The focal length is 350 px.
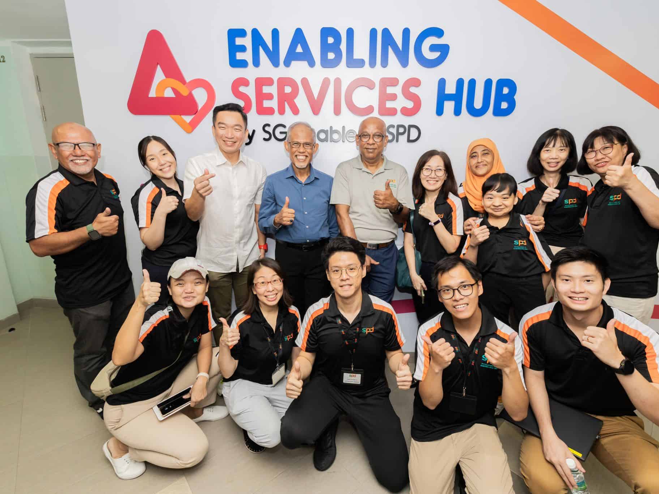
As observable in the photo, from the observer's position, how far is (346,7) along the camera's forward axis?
8.90ft

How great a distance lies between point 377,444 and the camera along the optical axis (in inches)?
80.3

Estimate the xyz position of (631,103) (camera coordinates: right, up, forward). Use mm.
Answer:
(2391, 1131, 2696)

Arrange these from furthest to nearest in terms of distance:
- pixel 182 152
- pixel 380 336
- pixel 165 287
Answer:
pixel 182 152
pixel 165 287
pixel 380 336

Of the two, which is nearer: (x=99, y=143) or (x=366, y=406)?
(x=366, y=406)

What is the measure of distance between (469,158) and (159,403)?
8.87 ft

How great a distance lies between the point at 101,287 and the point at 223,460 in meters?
1.41

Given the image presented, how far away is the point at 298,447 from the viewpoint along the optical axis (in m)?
2.17

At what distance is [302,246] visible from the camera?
2659 mm

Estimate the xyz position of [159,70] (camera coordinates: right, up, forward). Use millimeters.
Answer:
(-1402, 1459, 2949)

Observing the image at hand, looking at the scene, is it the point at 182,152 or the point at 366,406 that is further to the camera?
the point at 182,152

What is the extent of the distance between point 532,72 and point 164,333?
327 centimetres

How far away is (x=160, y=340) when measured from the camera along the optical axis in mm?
2150

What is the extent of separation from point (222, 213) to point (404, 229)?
55.3 inches

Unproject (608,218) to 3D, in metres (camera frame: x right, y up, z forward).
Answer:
(1.73, 0.18, 2.12)

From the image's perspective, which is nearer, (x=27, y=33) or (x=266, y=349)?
(x=266, y=349)

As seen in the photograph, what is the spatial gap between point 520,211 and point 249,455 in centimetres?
247

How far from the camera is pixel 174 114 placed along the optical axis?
9.91 feet

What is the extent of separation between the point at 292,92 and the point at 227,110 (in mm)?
639

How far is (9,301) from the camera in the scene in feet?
13.0

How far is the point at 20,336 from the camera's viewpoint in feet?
12.2

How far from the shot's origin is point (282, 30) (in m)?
2.80

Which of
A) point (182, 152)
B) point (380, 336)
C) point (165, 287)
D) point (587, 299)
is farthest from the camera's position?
point (182, 152)
